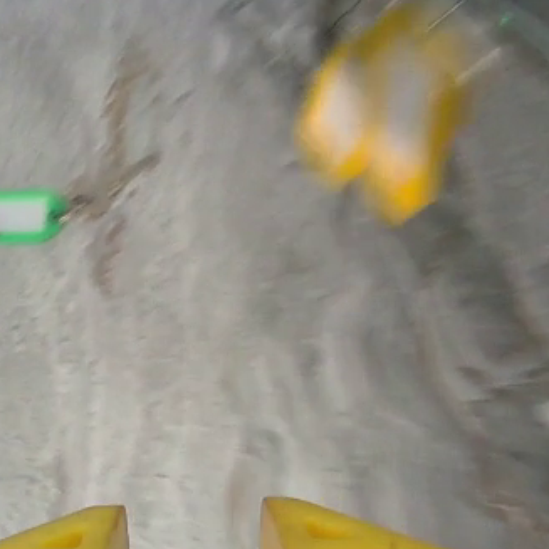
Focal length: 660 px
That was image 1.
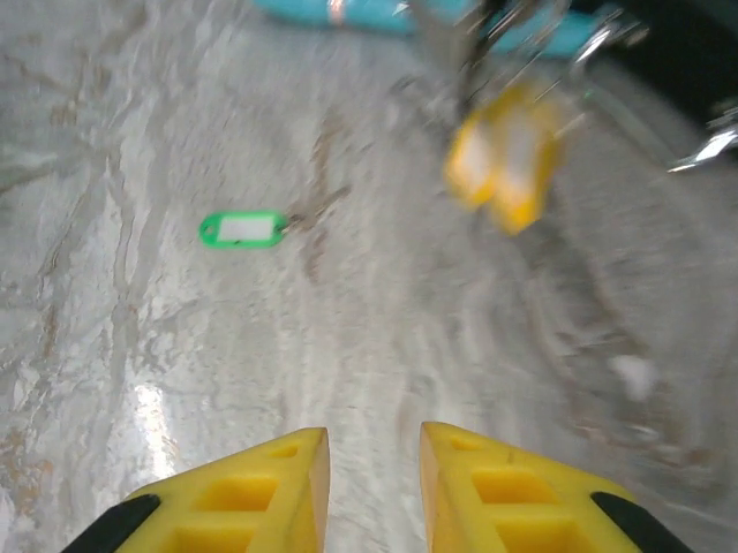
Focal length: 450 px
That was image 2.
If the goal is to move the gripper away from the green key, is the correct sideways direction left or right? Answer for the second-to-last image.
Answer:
Right.
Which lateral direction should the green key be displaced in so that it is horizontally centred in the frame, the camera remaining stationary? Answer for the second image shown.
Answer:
Right.
